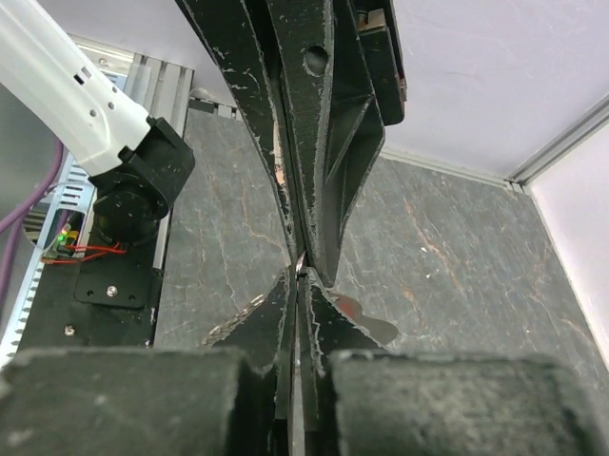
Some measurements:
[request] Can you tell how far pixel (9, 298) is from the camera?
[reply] about 38.8 centimeters
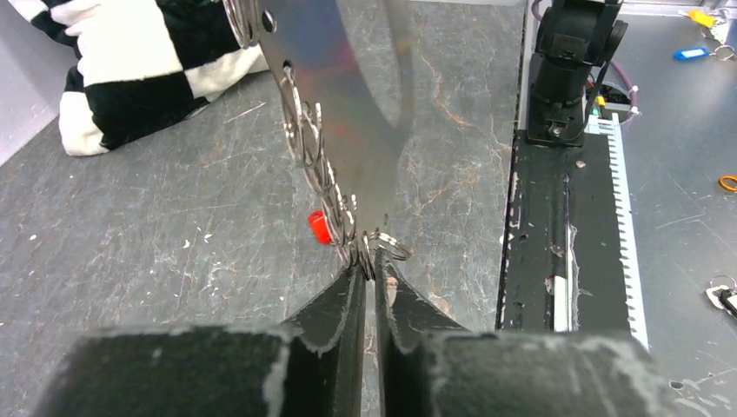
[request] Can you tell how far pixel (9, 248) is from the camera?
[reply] about 45.0 centimeters
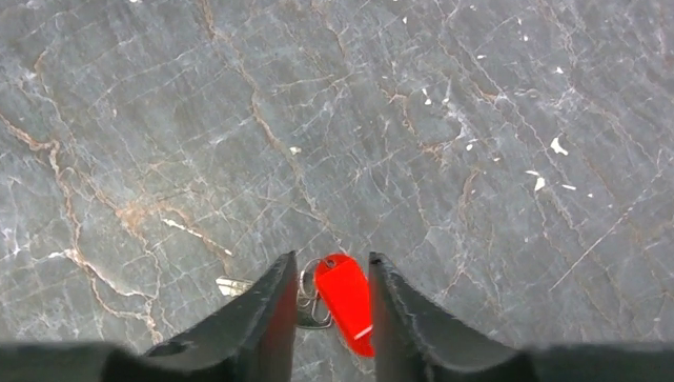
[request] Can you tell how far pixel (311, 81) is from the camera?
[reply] about 22.6 centimeters
